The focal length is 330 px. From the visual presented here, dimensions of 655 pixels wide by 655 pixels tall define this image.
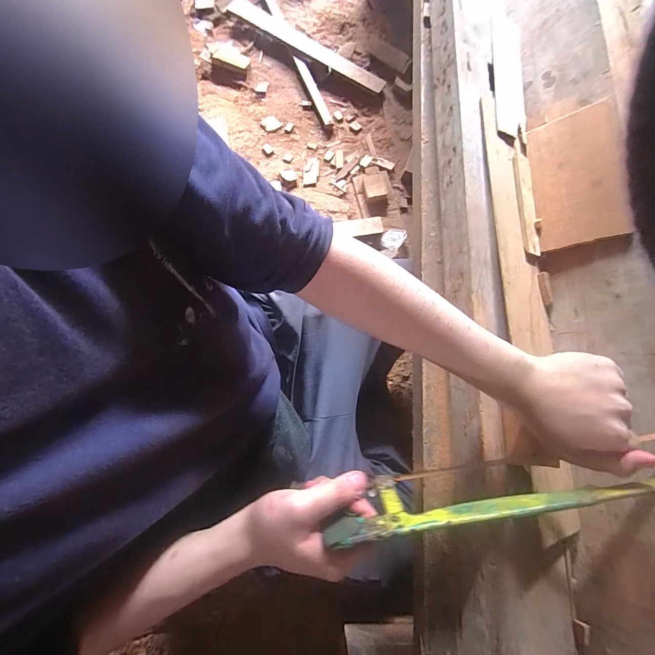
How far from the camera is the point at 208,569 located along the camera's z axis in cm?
28.9

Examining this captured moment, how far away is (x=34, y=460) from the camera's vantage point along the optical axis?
18.0cm

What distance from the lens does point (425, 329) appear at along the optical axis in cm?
32.5

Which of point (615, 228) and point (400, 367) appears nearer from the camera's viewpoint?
point (615, 228)

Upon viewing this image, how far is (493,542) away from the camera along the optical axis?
0.385m

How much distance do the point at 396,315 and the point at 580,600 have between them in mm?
446

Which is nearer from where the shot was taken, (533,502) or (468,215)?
(533,502)

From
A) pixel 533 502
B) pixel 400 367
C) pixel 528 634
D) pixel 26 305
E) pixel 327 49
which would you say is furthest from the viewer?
pixel 327 49

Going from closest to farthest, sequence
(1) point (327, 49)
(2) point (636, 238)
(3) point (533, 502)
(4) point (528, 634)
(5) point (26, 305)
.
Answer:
(5) point (26, 305) → (3) point (533, 502) → (4) point (528, 634) → (2) point (636, 238) → (1) point (327, 49)

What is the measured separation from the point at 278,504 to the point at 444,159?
0.519 meters

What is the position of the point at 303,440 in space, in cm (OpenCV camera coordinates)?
(-3.6, 16.5, 48.1)

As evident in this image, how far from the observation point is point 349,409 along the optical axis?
1.723ft

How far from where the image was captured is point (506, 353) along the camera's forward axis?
12.97 inches

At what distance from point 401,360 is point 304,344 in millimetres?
328

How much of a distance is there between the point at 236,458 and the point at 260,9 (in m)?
1.247

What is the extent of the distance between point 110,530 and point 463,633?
0.417 meters

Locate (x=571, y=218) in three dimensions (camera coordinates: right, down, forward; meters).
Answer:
(0.346, -0.154, 0.468)

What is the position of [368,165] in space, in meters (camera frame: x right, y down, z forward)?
(0.107, -0.427, 0.867)

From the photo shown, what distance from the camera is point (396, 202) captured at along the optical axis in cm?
84.8

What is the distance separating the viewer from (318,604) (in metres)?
0.651

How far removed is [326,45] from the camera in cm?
95.6

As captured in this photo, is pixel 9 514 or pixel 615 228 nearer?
pixel 9 514

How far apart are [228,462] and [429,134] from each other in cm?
57.0
